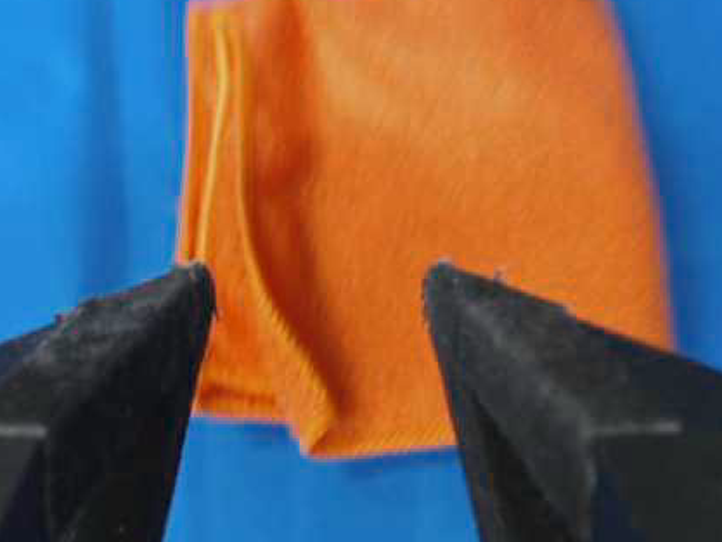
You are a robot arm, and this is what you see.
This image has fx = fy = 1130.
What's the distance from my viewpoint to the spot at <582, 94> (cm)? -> 34.8cm
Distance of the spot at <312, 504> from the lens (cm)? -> 31.4cm
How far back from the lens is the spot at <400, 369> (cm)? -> 32.5cm
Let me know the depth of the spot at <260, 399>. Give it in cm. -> 32.5cm
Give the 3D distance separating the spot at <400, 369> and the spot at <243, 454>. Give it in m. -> 0.051m
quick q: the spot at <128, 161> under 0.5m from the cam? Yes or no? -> yes
